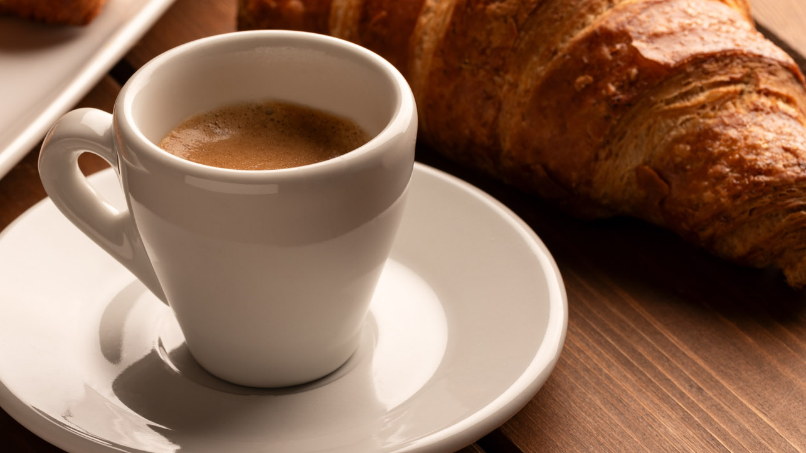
**Question:** The white espresso cup less wide than 9 cm? Format: JSON
**Answer:** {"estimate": true}

**Question:** Estimate the distance from the camera to the white espresso cup. I need it in centimetres. Format: JSON
**Answer:** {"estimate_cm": 31.5}

**Question:** In this picture, how far from the camera is the white saucer (centimetres)? Format: JSON
**Answer:** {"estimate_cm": 32.6}

